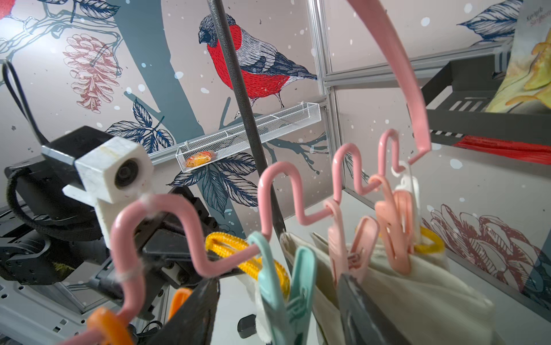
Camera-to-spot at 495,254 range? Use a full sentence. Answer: From the lens, the spot at 495,254 is about 42.3 cm away.
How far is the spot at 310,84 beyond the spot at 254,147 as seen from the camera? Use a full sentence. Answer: The spot at 310,84 sits deeper in the scene than the spot at 254,147, by 41.2 cm.
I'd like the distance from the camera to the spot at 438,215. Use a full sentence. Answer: Relative to the camera, the spot at 438,215 sits at a depth of 51.6 cm.
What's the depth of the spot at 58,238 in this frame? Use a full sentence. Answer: The distance between the lens and the spot at 58,238 is 20.8 cm.
